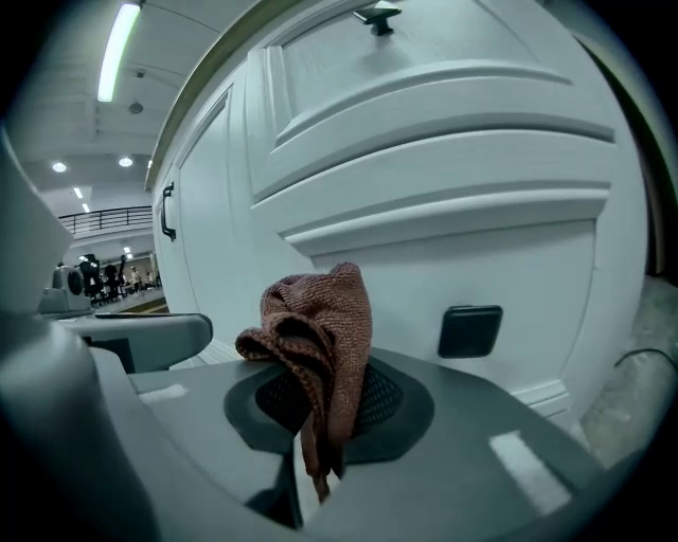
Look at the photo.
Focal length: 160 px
Query: Checking: how far is point [291, 231] from my camera right now?
Result: About 4.1 inches.
Query: Check whether the distance from the camera to the small black knob seen at [471, 331] is below 1 inch.
Result: no
Query: Tell me the distance from the camera to point [242, 221].
Result: Depth: 5.2 inches.
